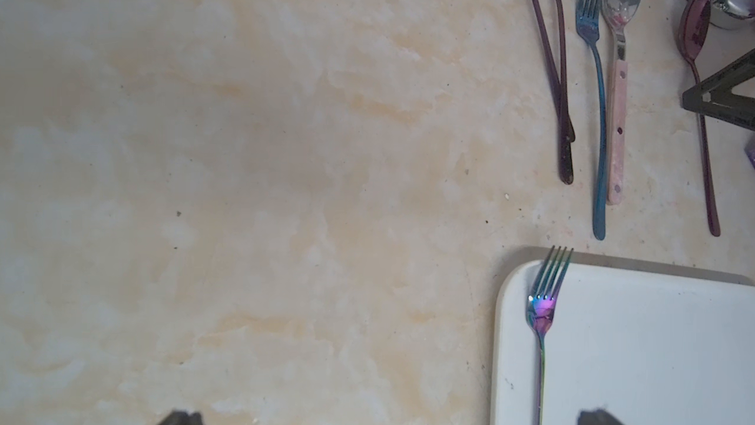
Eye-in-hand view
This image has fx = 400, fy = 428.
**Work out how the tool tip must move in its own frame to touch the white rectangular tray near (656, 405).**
right 21.9 centimeters, down 18.8 centimeters, forward 13.8 centimeters

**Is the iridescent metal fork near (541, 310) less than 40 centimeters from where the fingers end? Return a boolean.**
true

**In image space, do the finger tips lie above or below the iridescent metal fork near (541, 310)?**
below

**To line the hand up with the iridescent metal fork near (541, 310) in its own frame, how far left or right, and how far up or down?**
right 11.7 centimeters, down 10.5 centimeters

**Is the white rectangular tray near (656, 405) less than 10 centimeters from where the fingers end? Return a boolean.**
false

